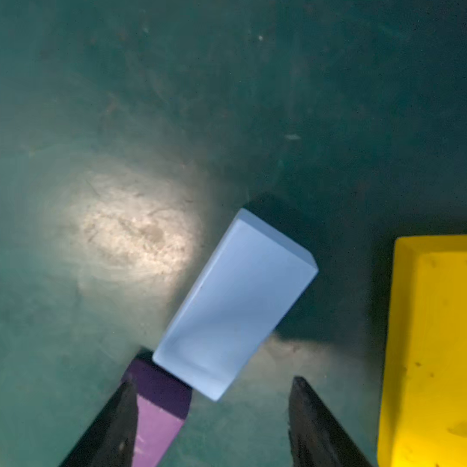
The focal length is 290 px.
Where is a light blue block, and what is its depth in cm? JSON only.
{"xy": [259, 271], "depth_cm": 8.7}
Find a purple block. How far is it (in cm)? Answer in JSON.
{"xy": [165, 395], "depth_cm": 11.2}
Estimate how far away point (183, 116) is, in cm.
9.3
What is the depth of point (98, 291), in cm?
11.6
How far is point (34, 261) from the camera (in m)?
0.117
